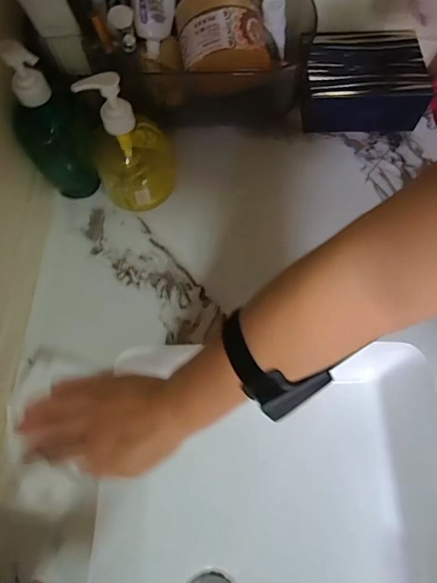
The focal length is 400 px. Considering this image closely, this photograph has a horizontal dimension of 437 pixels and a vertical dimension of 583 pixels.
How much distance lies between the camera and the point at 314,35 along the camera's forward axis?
0.496m

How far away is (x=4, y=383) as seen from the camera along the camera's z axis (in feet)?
1.474

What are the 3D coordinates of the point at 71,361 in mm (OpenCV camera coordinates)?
(-151, 69, 429)

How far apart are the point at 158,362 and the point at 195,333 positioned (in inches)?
1.85

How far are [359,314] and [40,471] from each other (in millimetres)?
300

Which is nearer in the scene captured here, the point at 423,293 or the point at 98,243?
the point at 423,293

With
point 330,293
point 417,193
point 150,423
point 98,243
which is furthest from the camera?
point 98,243

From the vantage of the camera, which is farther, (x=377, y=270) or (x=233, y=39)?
(x=233, y=39)

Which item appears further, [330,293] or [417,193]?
[330,293]

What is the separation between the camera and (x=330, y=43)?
0.501 metres

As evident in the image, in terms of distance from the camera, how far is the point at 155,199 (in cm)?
49.1

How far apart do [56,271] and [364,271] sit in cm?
37.9

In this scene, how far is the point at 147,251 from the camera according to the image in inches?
18.63

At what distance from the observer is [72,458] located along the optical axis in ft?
1.255

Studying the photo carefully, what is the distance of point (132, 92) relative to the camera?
1.490 feet

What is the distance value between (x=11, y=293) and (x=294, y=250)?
34.6 cm

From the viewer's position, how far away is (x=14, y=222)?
0.486m

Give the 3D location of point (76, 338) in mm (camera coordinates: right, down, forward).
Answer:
(-169, 53, 495)

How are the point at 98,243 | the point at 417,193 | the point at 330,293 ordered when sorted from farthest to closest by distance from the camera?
the point at 98,243, the point at 330,293, the point at 417,193

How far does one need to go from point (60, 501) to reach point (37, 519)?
30 millimetres

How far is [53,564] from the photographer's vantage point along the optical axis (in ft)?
1.239

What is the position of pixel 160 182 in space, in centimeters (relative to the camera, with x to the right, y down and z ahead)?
(-7.1, -13.6, 48.6)

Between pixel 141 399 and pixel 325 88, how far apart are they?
1.351 feet
